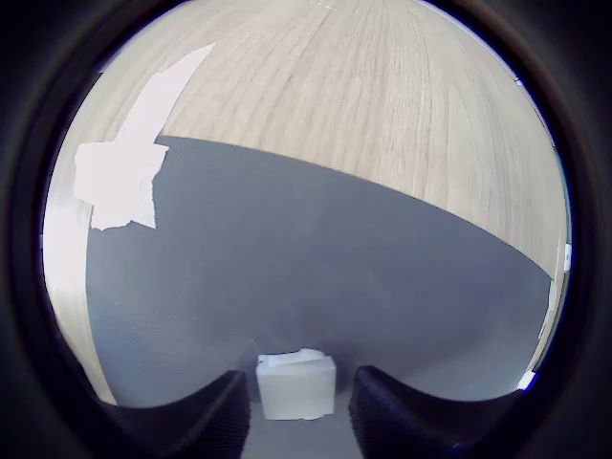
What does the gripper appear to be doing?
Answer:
It seems to be picking up or placing a small object between its fingers.
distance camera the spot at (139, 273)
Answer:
0.077 m
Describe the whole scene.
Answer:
A round, wide-angle view looks down on a dark grey mat lying on a light wood-grain surface, with white strips of tape at the mat's upper-left corner. Two dark gripper fingers reach in from the bottom, with a small white block-like object between them. The edges of the picture are black.
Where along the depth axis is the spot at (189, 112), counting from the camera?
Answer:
0.081 m
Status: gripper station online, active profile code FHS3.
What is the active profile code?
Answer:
FHS3
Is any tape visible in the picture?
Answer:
Yes, white tape.
